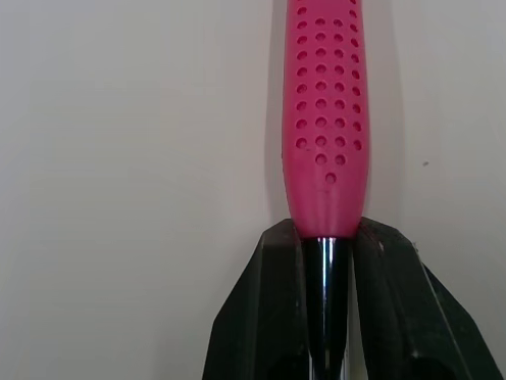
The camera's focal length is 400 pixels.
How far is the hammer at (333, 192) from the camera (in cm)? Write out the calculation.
True span ≈ 1.8 cm
Endpoints: (287, 192), (364, 192)
Span in the image = 364 − 287 = 77 px
Distance from the camera = focal length × true span ÷ span in the image = 400 × 1.8 ÷ 77 = 9.4 cm
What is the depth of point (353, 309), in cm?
9.2
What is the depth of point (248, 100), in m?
0.105
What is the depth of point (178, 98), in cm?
10.6
